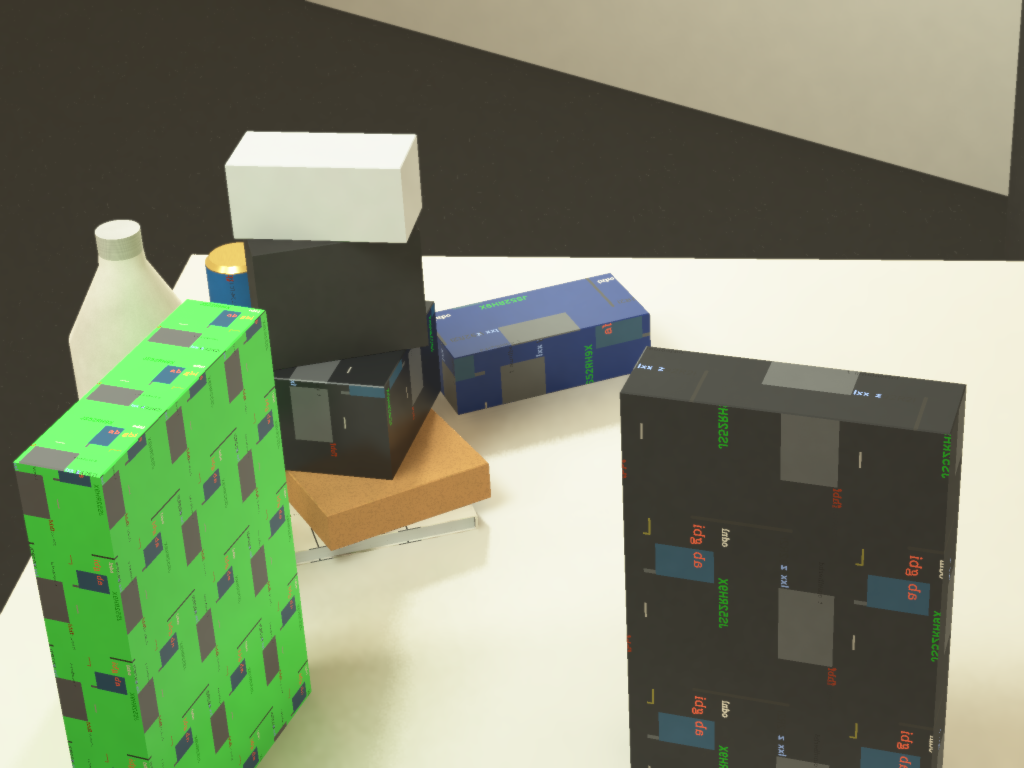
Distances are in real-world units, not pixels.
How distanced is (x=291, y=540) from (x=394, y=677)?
143mm

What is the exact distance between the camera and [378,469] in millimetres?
1671

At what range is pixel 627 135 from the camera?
428.1 cm

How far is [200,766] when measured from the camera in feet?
4.53

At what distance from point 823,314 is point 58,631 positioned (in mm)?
894

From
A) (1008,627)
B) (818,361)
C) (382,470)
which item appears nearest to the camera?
(1008,627)

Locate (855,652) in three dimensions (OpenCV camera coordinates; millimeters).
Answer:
(209, 163, 1329)

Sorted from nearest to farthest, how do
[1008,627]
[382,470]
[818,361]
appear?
1. [1008,627]
2. [382,470]
3. [818,361]

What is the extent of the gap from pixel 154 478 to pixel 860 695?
1.473ft

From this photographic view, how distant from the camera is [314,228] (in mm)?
1620

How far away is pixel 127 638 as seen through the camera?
1268mm

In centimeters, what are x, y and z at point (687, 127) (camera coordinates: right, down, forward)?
(34.5, -50.4, 430.1)

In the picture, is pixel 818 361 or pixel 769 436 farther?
pixel 818 361

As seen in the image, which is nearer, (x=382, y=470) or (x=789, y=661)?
(x=789, y=661)

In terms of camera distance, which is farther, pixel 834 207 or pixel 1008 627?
pixel 834 207

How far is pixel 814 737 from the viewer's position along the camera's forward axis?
1.37 metres

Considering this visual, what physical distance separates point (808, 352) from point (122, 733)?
807 mm

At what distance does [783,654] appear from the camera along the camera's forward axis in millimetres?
1348

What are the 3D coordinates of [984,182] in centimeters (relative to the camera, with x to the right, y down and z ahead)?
(86.0, -36.7, 398.6)

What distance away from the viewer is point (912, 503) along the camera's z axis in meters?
1.26

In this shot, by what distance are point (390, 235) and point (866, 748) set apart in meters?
0.52

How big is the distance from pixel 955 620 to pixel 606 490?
1.007ft

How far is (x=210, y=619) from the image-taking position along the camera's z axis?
53.68 inches
